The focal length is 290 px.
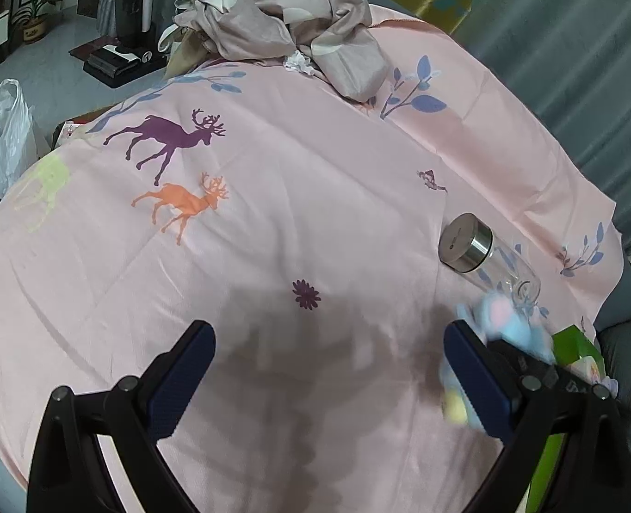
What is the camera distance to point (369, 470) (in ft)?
0.53

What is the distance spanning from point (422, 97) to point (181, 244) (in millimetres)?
477

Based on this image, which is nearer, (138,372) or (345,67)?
(138,372)

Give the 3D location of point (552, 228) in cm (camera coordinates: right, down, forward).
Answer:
(53.7, -5.8, 47.8)

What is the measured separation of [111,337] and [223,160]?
0.585 ft

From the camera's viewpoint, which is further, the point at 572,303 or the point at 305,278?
the point at 572,303

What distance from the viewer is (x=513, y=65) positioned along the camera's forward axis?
1.952 ft

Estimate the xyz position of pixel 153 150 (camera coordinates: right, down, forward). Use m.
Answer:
(-0.147, -0.092, 0.212)

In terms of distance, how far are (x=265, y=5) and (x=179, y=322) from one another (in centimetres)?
43.0

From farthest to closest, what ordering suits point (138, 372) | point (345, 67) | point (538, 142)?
point (538, 142) → point (345, 67) → point (138, 372)

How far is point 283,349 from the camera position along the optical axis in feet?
0.62

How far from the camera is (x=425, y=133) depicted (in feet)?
1.57

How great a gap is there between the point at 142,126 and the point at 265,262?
0.18m

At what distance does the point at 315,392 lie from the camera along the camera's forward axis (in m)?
0.18

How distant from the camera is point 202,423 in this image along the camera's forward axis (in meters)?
0.14

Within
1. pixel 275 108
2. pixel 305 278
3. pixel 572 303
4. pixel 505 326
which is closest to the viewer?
pixel 505 326

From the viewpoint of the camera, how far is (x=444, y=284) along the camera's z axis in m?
0.29

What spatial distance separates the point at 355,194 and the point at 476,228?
13.9 cm

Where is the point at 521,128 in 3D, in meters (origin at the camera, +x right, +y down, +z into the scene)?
(0.412, -0.255, 0.415)

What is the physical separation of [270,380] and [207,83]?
1.085 ft

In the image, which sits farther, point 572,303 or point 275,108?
point 572,303

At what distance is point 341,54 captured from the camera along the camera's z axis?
370mm

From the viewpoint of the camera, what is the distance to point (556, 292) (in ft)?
1.43
